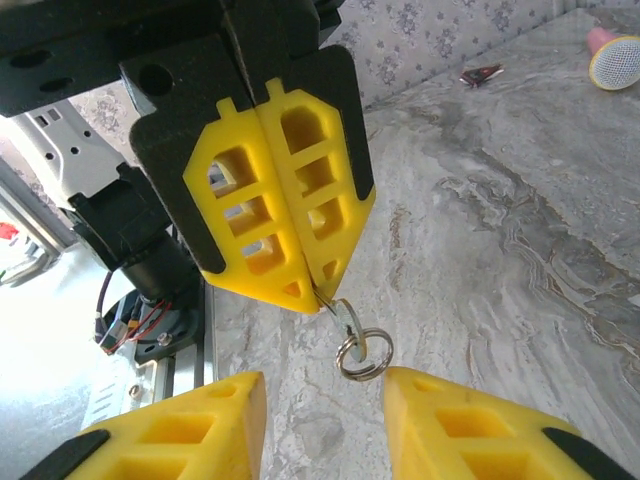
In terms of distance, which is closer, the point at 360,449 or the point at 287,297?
the point at 287,297

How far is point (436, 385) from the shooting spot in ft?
0.26

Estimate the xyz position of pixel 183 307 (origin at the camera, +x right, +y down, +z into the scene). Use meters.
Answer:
(-0.142, 0.070, 0.399)

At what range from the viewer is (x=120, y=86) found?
1.891 ft

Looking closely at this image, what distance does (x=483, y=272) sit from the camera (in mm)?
303

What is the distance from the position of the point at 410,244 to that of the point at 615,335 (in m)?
0.17

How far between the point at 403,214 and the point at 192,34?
34.0cm

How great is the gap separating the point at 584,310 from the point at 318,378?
0.18 meters

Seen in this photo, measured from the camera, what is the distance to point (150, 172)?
69mm

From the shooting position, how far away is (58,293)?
1.895 ft

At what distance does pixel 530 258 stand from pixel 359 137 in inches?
10.14

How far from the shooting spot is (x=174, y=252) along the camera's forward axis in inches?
15.61

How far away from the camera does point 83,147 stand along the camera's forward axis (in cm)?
32.9

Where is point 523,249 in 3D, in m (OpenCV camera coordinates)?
(0.158, 0.008, 0.305)

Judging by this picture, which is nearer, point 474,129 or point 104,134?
point 474,129

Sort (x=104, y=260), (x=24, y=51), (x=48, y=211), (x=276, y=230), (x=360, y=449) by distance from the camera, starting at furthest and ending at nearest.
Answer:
(x=48, y=211), (x=104, y=260), (x=360, y=449), (x=276, y=230), (x=24, y=51)

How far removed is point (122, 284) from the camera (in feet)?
1.67

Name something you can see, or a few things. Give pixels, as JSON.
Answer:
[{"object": "ring", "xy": [365, 353]}]
